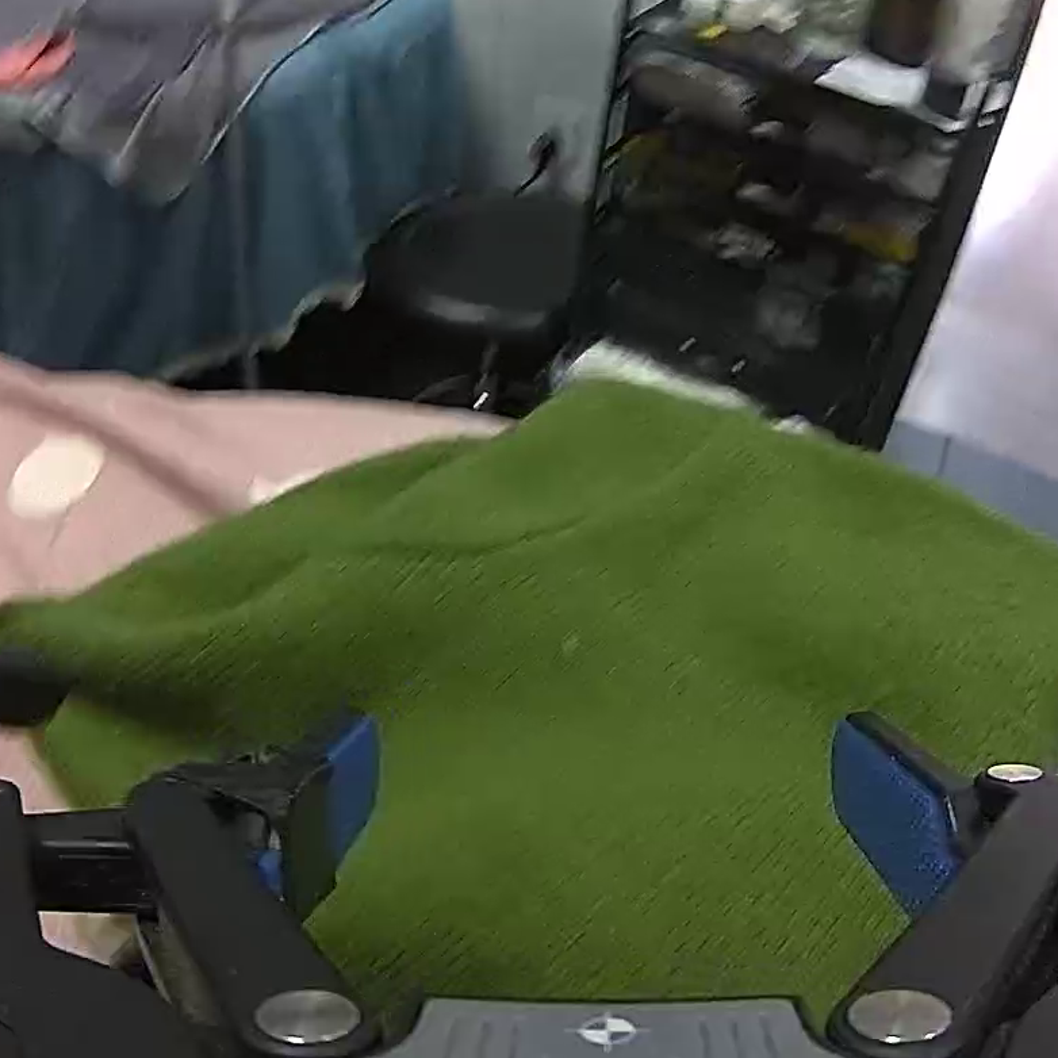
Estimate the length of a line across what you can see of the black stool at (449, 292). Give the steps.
Physical size ≈ 23.7 cm
Edge pixels: (366, 282), (568, 308)
Apparent size = √((568 - 366)² + (308 - 282)²) = 204 px
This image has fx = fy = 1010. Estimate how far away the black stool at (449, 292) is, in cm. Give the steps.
Depth = focal length × physical size / apparent size = 1010 × 23.7 / 204 = 117.3 cm
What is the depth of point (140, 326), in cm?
102.3
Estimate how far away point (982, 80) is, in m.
0.793
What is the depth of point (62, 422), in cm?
57.3
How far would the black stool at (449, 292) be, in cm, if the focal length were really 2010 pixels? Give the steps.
Depth = focal length × physical size / apparent size = 2010 × 23.7 / 204 = 233.5 cm
